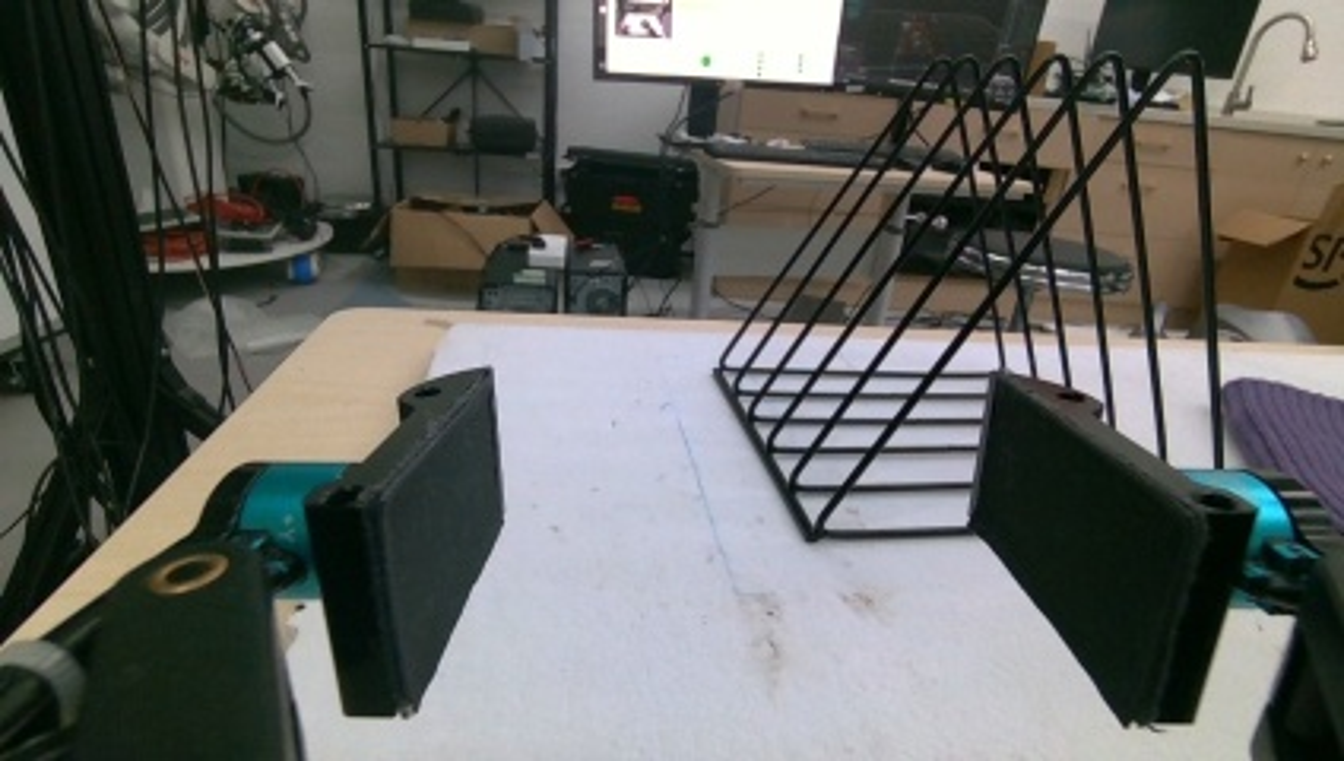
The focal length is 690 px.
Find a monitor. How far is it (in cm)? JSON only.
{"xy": [721, 36], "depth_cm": 165.0}
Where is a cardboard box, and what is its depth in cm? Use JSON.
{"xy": [1279, 264], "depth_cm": 251.0}
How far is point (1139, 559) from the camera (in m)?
0.072
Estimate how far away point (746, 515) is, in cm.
28.0
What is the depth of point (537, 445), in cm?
31.9
